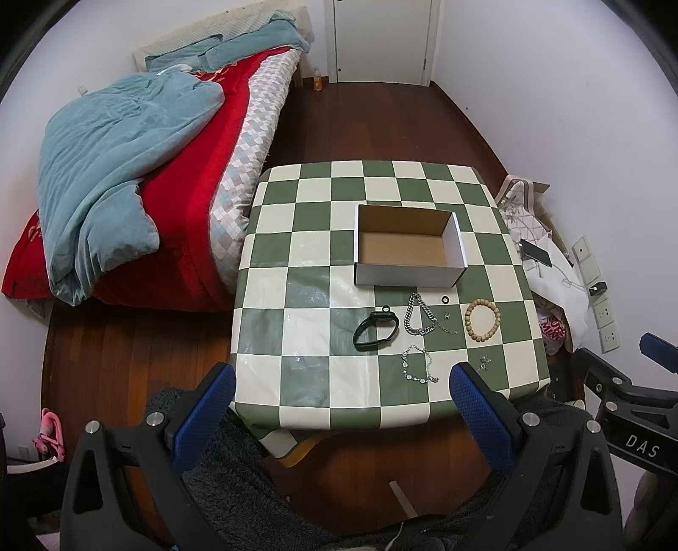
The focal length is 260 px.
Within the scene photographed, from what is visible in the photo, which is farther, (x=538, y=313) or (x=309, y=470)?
(x=538, y=313)

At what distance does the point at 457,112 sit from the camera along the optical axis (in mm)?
1515

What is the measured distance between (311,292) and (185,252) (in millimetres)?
325

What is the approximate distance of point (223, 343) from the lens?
2.783 feet

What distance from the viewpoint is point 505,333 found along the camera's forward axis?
1.306 feet

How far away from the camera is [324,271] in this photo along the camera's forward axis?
46.0cm

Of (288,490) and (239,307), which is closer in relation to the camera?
(239,307)

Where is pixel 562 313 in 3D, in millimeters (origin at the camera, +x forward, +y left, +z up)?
(611, -715, -86)

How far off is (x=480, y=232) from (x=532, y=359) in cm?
28.5

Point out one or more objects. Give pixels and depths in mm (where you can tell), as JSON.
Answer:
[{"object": "thin silver bracelet", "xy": [417, 368]}, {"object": "thick silver chain", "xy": [417, 315]}, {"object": "green-and-white checked table", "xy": [306, 276], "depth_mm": 457}, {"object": "wooden bead bracelet", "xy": [483, 320]}, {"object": "empty white cardboard box", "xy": [406, 244], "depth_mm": 480}, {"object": "small black ring", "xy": [445, 299]}]

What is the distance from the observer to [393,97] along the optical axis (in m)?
1.67

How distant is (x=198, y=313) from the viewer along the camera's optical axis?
898mm

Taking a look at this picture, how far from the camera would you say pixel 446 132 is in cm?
142.9

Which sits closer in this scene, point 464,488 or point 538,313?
point 464,488

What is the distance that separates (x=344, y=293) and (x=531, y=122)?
1271 millimetres

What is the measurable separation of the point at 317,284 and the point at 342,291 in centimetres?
4.5

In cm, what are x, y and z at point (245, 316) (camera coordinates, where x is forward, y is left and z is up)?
(42.4, 16.5, -5.0)

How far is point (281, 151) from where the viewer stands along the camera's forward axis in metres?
1.33
